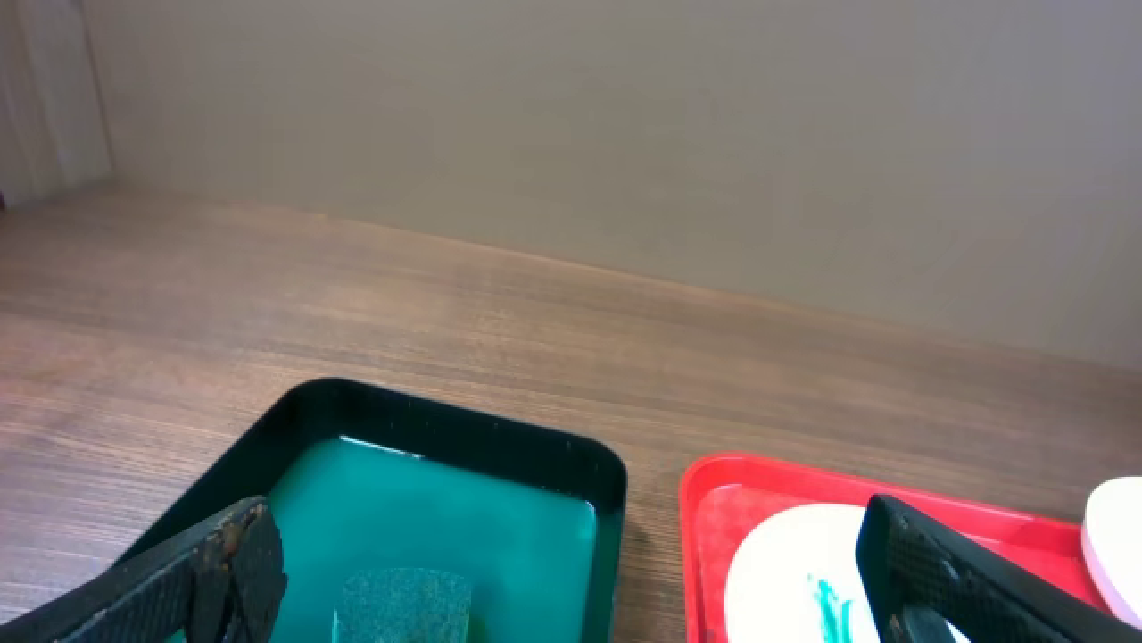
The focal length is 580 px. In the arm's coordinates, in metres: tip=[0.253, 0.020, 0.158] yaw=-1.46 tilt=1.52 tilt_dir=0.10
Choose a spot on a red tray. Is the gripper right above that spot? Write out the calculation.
Red tray: pixel (739, 484)
Going straight down, the gripper lands: below the picture
Offset right in the picture ≈ 0.134 m
Offset up in the picture ≈ 0.196 m
Picture right, in the arm's axes = (cos(yaw), sin(yaw)) = (cos(-1.46), sin(-1.46)) = (0.111, -0.994)
Picture up, in the arm's axes = (-sin(yaw), cos(yaw)) = (0.994, 0.111)
Move = offset right · picture right + offset up · picture up = 0.134 · (0.111, -0.994) + 0.196 · (0.994, 0.111) = (0.210, -0.111) m
New position = tip + move = (0.253, 0.020) + (0.210, -0.111) = (0.463, -0.091) m
Length of the move = √(0.210² + (-0.111)²) = 0.238 m
Lined up (within 0.02 m)? 0.238 ≥ 0.02, so no
